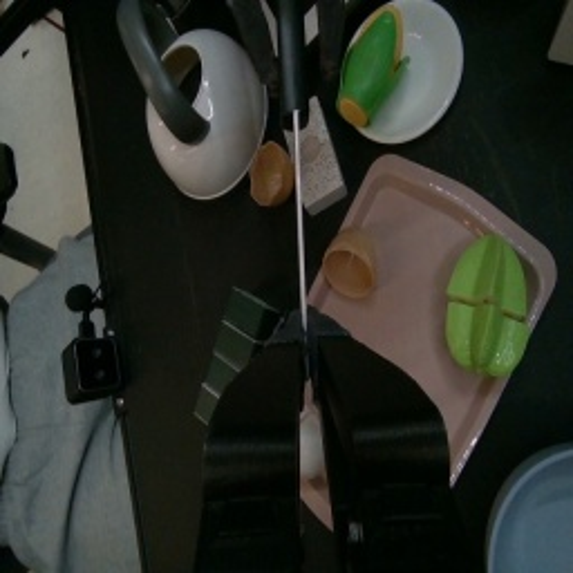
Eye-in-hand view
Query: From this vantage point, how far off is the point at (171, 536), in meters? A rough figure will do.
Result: 0.33 meters
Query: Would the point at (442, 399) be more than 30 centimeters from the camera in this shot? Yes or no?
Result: no
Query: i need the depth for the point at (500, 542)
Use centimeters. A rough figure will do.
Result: 21 centimeters
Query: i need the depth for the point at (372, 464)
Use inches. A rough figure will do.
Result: 3 inches
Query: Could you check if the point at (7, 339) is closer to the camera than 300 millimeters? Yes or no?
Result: no
